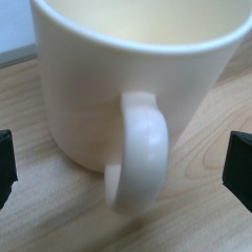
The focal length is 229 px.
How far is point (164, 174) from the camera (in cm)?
6.4
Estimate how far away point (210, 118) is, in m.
0.165
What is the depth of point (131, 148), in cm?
6.1
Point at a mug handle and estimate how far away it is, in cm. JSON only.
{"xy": [139, 152], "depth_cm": 6.0}
